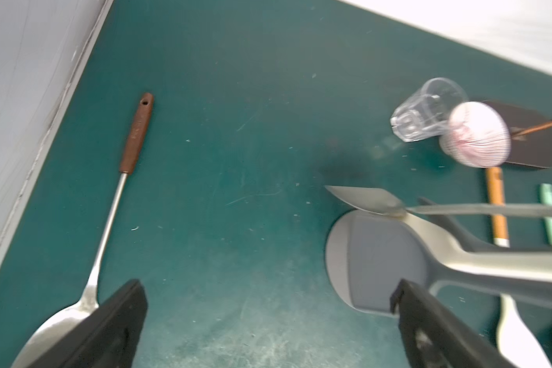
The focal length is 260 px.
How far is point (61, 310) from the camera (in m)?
0.31
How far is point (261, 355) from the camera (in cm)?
34.3
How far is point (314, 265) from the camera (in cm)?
38.7
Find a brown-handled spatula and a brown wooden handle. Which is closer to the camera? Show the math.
Brown-handled spatula: pixel (68, 318), depth ≈ 31.0 cm
Brown wooden handle: pixel (138, 129), depth ≈ 37.4 cm
Compare the depths: 31.0 < 37.4
Closer: brown-handled spatula
